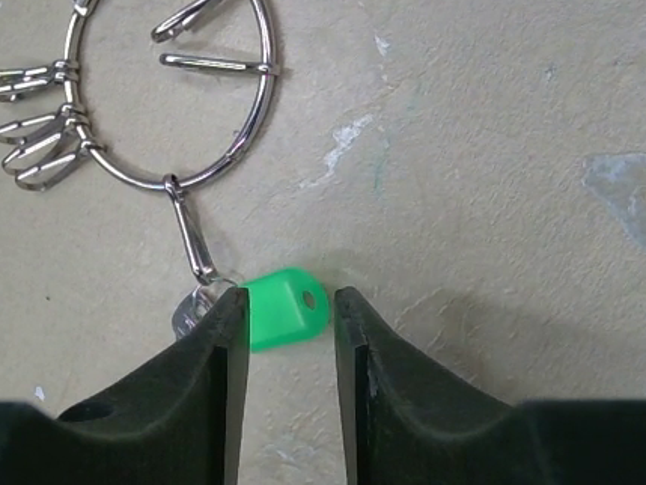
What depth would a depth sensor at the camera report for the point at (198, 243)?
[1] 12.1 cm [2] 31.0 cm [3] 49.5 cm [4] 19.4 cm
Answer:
4
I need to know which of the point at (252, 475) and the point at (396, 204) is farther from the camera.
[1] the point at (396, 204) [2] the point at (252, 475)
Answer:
2
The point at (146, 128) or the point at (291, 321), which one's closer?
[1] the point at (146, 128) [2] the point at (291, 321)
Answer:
2
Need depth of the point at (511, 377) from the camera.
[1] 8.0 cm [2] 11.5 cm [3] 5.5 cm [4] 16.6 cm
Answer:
4
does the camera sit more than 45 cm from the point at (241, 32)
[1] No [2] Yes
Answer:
1
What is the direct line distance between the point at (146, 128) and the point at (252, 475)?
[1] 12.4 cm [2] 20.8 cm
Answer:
1
